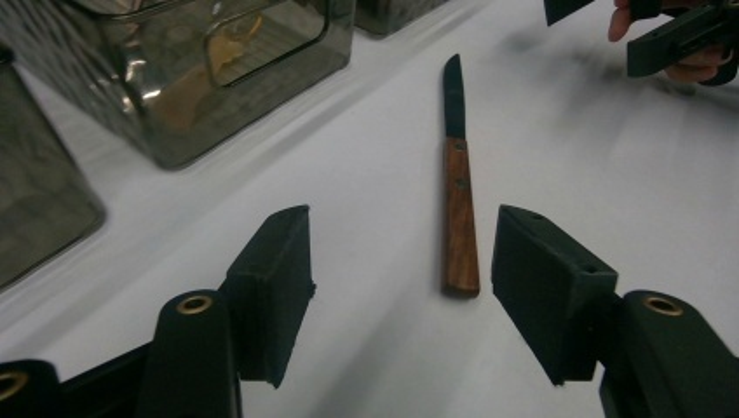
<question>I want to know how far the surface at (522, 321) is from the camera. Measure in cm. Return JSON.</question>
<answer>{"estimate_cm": 8.5}</answer>
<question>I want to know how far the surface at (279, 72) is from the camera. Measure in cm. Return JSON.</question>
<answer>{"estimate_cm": 20.7}</answer>
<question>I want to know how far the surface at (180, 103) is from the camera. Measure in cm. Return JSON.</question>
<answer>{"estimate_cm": 16.5}</answer>
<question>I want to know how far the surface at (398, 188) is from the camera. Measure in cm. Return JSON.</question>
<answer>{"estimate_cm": 19.8}</answer>
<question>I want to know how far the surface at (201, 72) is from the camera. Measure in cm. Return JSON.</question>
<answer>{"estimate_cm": 16.5}</answer>
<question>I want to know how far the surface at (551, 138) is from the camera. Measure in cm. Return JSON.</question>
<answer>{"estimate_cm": 24.4}</answer>
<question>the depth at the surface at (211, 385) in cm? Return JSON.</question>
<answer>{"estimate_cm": 5.0}</answer>
